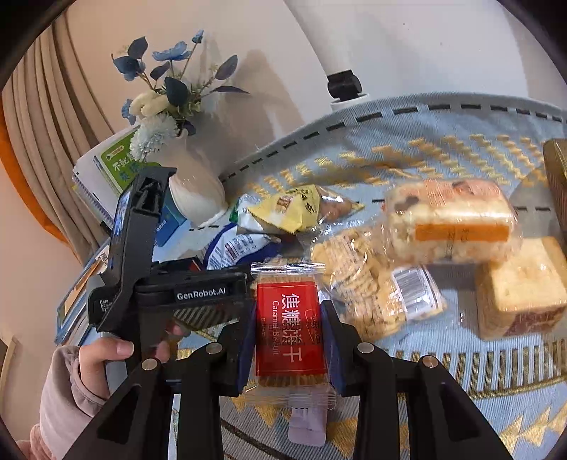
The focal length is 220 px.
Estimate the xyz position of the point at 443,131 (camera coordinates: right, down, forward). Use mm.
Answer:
(160, -120, 151)

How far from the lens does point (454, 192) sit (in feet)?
0.296

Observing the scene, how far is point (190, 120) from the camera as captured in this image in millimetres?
367

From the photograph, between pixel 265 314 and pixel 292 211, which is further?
pixel 292 211

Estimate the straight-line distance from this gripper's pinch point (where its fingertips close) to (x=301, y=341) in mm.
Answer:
29

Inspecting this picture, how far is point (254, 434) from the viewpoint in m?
0.104

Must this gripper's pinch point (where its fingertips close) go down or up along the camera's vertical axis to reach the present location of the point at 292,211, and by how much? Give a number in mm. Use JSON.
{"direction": "up", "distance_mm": 67}

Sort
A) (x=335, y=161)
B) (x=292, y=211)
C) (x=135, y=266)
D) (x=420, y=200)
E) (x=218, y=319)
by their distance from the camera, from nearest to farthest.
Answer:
(x=420, y=200) < (x=135, y=266) < (x=292, y=211) < (x=218, y=319) < (x=335, y=161)

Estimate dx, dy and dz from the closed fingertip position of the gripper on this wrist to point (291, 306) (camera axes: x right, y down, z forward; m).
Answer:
(0.003, -0.007, -0.017)

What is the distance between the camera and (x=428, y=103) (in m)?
0.138

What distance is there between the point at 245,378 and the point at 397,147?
0.225 metres

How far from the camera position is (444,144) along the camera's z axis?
0.160 metres

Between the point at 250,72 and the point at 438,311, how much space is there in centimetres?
37.3

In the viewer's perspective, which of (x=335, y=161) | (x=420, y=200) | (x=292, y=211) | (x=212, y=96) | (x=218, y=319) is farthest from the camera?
(x=212, y=96)

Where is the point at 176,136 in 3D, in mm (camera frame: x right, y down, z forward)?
(-167, -179, 278)

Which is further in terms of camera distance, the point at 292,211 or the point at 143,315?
the point at 292,211

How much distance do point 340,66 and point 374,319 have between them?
0.737 feet

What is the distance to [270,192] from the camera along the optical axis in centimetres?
33.0

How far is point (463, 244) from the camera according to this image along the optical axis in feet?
0.266

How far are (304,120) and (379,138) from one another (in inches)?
5.95

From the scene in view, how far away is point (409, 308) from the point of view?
0.339ft

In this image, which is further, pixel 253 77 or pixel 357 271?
pixel 253 77

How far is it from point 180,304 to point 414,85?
34.0cm

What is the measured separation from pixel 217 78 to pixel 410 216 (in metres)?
0.338

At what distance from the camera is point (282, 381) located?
3.82 inches

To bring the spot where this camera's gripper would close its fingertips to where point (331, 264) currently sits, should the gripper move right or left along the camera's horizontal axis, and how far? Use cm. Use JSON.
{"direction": "right", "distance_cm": 3.2}

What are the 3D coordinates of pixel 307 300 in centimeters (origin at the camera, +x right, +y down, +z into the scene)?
(1.3, 2.7, 11.4)
